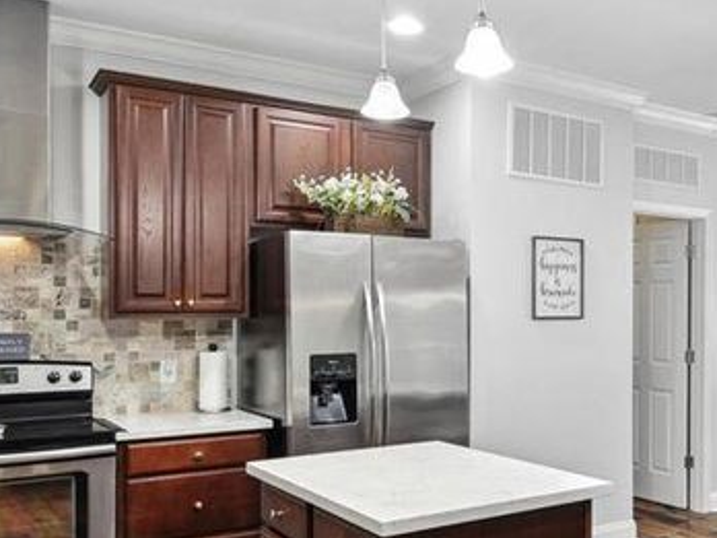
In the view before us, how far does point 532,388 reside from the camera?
15.5ft

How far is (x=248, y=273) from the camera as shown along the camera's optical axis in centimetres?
452

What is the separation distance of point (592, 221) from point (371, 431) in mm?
1837

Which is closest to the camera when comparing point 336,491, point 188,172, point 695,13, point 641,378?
point 336,491

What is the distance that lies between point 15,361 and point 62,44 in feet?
4.78

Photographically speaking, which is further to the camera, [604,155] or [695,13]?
[604,155]

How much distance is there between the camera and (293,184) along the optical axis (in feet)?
15.0

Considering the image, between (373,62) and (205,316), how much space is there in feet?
5.18

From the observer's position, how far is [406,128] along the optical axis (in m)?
4.88

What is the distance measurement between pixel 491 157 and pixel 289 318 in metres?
1.40

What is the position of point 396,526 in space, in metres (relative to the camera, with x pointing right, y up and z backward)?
(0.10, -0.60, -2.05)

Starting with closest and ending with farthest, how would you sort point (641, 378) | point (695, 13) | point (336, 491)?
1. point (336, 491)
2. point (695, 13)
3. point (641, 378)

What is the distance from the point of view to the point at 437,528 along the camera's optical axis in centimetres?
214

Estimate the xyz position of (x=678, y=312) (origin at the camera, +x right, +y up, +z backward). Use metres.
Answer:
(2.21, -0.30, -5.77)

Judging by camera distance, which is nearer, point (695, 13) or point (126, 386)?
point (695, 13)

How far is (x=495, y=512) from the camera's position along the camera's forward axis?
2171 millimetres

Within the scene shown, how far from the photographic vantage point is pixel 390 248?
14.1 ft

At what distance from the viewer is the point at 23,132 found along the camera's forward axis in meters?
4.14

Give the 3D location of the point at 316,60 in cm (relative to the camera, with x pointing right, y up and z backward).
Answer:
(-18, 108, -481)

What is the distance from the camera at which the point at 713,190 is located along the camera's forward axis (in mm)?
5743

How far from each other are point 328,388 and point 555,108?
2.03 m

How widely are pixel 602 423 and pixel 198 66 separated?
9.49 feet
